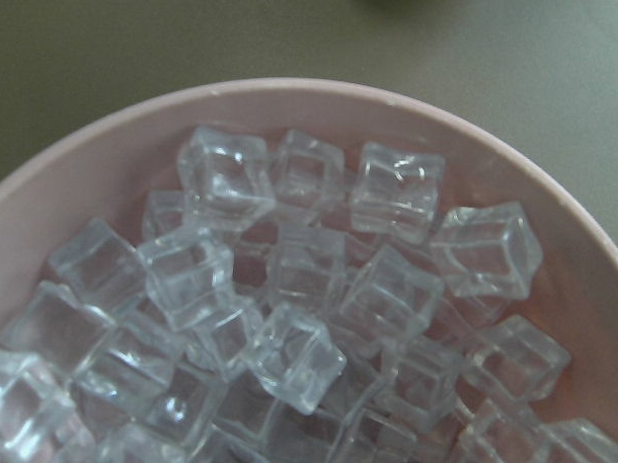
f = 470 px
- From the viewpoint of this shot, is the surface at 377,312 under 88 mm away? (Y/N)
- N.
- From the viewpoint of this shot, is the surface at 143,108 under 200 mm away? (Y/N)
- Y.
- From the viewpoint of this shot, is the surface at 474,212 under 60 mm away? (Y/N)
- N.
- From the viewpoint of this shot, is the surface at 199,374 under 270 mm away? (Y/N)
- Y.
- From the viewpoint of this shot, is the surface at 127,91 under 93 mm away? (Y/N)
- N.
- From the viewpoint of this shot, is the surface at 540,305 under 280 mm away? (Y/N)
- Y.
